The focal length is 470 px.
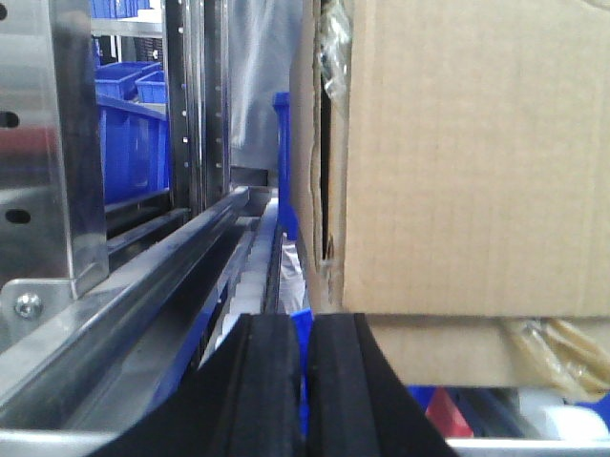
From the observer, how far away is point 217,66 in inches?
34.73

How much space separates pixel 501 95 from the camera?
0.203 meters

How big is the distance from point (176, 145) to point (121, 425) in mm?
685

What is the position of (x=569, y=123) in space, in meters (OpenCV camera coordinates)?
(0.116, -0.046, 0.208)

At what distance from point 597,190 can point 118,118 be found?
2.066 feet

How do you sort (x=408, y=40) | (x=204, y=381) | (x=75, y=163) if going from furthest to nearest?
(x=75, y=163) > (x=408, y=40) > (x=204, y=381)

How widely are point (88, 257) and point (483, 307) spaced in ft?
0.723

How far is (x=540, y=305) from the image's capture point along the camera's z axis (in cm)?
22.9

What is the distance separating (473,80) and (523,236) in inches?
2.94

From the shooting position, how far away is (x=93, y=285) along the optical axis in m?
0.284

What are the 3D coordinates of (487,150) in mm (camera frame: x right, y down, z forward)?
(80, -35, 209)

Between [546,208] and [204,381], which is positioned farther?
[546,208]

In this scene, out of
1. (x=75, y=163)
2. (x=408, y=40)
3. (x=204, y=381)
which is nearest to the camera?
(x=204, y=381)

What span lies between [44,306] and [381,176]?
20.2 cm

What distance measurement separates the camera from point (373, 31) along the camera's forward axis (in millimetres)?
193

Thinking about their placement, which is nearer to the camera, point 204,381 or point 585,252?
point 204,381

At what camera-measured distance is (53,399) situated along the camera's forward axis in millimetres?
215

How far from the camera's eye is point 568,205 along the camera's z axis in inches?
8.60

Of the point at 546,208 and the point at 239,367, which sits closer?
the point at 239,367

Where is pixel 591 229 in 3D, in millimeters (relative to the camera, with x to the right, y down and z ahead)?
(132, 0, 222)

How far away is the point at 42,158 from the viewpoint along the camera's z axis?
0.242 meters

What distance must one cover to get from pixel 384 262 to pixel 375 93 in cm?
7.6

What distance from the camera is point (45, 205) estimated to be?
0.826 feet
